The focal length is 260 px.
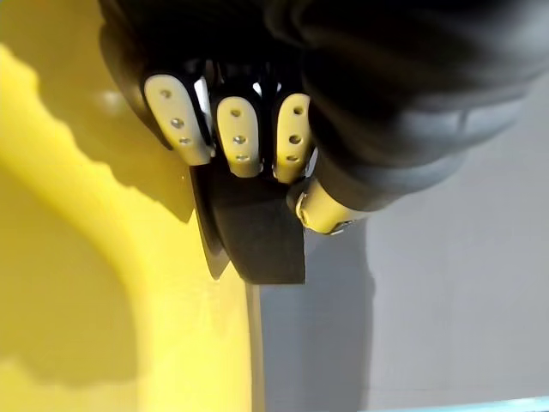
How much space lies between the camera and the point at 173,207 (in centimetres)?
13.4

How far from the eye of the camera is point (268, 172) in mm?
120

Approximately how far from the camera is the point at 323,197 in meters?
0.087

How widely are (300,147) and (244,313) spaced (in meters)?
0.209

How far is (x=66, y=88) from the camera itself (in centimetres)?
8.3

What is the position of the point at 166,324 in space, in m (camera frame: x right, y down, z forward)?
(-0.063, 0.060, 0.142)

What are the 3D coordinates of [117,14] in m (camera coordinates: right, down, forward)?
(-0.047, -0.057, 0.074)

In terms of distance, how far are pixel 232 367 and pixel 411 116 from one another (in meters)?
0.166

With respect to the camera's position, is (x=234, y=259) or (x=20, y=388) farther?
(x=234, y=259)

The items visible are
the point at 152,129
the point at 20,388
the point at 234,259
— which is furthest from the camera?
the point at 234,259

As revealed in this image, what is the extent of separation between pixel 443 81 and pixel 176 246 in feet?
0.446

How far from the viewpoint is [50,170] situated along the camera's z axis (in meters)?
0.087

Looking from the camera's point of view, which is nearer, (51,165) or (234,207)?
(51,165)

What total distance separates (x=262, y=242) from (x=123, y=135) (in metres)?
0.080

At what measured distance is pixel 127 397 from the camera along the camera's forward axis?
115mm

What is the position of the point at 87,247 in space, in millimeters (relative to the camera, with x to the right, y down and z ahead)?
(-76, 13, 101)

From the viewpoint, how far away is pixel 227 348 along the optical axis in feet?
0.520

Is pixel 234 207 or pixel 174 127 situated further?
pixel 234 207

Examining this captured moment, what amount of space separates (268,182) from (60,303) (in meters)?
0.091

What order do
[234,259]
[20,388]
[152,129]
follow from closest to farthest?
[20,388]
[152,129]
[234,259]

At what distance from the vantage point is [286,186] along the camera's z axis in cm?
11.9

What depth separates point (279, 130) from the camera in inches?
3.50
